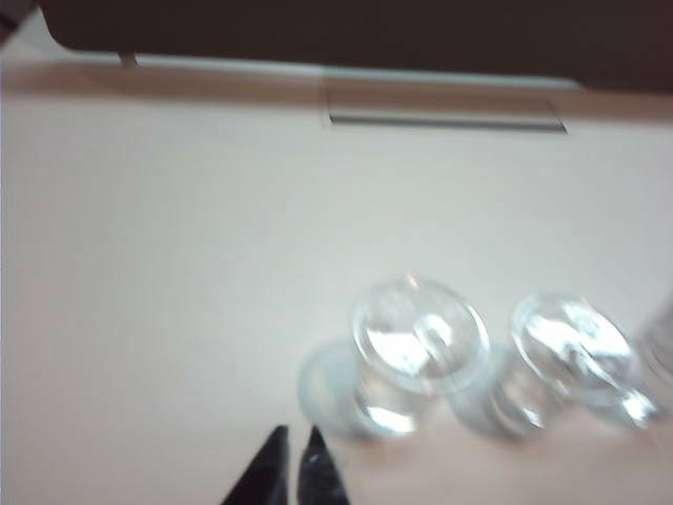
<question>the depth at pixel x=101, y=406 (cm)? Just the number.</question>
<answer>40.0</answer>
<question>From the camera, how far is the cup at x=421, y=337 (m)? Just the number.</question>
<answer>0.331</answer>
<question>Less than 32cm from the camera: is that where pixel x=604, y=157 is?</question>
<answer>No.</answer>
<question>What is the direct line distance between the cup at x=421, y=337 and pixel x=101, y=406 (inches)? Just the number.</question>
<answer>10.8</answer>
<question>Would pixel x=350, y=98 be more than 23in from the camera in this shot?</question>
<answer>Yes.</answer>
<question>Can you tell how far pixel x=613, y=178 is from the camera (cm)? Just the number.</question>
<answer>68.6</answer>
